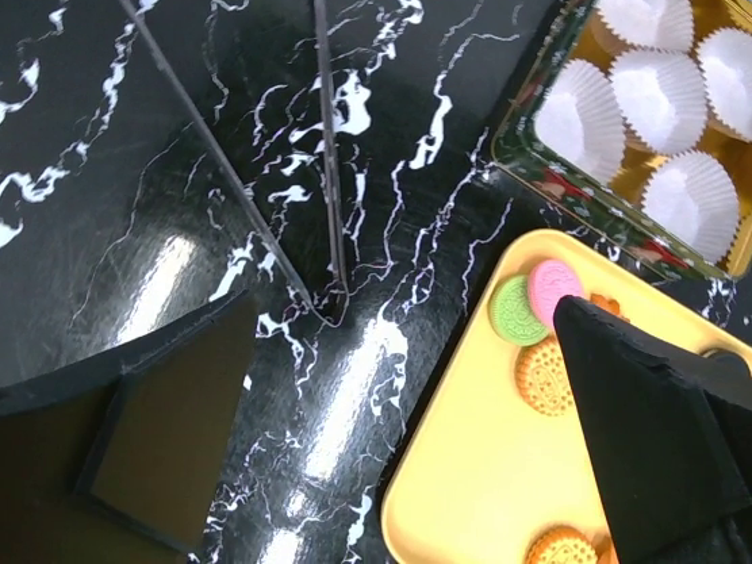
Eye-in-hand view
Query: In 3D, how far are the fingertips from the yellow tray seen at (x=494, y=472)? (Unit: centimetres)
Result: 22 cm
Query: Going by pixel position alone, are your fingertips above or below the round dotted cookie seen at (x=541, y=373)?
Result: above
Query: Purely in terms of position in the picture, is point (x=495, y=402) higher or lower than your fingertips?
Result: lower
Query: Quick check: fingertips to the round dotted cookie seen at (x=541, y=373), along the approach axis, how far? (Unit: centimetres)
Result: 7 cm
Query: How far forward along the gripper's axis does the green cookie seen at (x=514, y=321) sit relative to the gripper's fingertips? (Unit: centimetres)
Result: 9 cm
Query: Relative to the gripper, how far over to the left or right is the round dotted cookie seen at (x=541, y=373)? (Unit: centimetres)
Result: right by 8 cm
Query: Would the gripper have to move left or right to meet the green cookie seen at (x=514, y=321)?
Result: right
